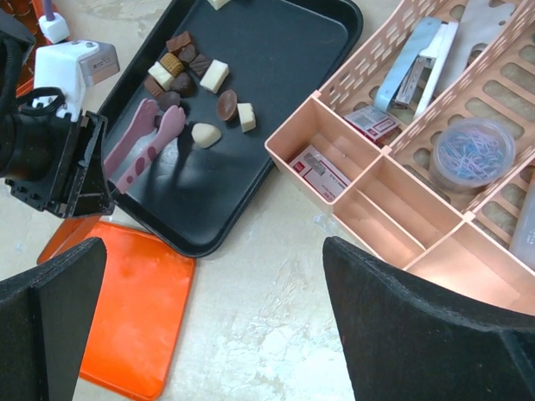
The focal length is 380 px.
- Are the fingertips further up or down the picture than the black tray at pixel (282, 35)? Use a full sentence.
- The fingertips are further down in the picture.
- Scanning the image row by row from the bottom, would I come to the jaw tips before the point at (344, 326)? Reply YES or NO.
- NO.
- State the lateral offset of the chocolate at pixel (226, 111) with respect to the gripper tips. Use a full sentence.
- The side offset from the fingertips to the chocolate at pixel (226, 111) works out to 1.3 cm to the right.
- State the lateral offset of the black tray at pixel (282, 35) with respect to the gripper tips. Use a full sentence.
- The side offset from the fingertips to the black tray at pixel (282, 35) works out to 8.1 cm to the right.
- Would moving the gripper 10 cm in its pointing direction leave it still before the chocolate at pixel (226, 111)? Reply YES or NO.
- YES
